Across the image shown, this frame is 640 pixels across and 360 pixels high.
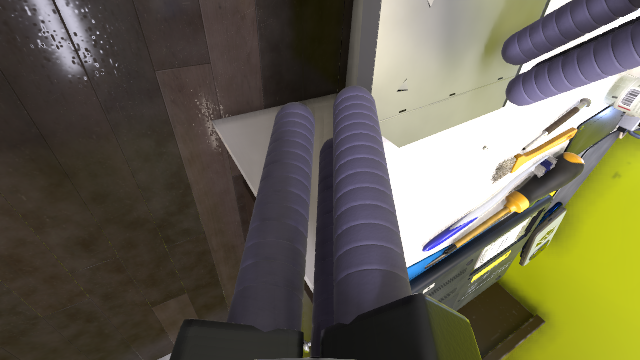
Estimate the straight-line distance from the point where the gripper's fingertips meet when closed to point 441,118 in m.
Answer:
0.098

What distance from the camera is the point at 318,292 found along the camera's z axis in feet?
0.294

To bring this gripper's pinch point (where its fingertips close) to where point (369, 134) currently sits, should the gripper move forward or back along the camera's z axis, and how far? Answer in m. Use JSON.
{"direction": "back", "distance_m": 0.040}

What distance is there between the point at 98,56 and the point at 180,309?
109.9 centimetres

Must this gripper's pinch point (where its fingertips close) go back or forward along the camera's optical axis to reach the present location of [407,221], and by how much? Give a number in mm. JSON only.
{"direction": "forward", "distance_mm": 156}

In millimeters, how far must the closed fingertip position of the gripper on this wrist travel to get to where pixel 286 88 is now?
915

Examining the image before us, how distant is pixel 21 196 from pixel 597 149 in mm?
1236

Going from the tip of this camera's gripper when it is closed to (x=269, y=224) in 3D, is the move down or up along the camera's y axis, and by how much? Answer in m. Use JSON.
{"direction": "down", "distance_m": 0.039}

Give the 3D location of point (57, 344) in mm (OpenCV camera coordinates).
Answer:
(-968, 607, 1147)

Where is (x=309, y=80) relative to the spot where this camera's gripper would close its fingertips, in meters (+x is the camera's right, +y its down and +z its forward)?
(-0.039, -0.303, 0.894)

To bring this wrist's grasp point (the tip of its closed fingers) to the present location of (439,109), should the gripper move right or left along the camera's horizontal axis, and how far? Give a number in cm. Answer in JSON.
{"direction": "right", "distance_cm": 7.1}

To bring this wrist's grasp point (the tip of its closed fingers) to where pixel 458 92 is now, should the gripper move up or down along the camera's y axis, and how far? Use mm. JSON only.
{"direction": "up", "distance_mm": 27}

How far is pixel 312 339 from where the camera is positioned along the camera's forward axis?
8.3 cm

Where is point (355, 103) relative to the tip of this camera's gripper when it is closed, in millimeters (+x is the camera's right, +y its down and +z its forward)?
(9, 0, -28)

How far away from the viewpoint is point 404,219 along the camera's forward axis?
0.945 ft

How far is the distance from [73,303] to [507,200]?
1.347m

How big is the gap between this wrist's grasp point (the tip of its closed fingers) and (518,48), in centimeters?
10.8

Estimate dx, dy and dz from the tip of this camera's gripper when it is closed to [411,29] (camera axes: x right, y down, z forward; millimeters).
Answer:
(39, -43, 8)

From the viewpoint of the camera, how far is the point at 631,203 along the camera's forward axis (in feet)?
1.693

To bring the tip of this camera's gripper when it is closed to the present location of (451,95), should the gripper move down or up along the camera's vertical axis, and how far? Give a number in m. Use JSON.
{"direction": "up", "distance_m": 0.025}
